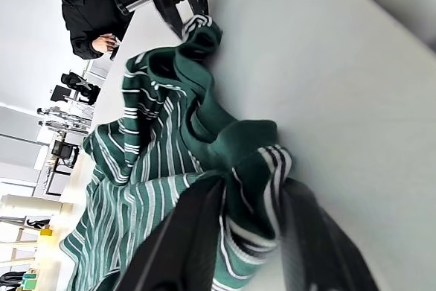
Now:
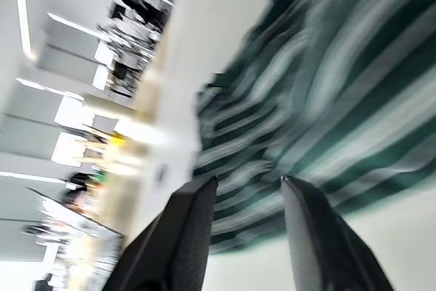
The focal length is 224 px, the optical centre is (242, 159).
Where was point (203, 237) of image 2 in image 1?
on the gripper
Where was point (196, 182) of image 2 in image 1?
on the gripper
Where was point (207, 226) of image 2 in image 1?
on the gripper
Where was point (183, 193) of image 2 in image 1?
on the gripper
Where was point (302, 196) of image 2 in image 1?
on the gripper
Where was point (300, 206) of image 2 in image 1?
on the gripper
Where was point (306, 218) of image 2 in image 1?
on the gripper
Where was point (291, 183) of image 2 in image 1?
on the gripper
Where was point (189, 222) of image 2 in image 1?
on the gripper
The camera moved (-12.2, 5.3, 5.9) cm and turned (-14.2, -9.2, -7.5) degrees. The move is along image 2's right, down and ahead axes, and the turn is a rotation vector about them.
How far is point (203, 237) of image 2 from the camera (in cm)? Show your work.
Same point in image 1: it moves with the camera, so can't triangulate
Depth by eye ≈ 7.6 cm
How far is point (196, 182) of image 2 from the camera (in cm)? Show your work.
Same point in image 1: it moves with the camera, so can't triangulate
Depth by eye ≈ 8.6 cm
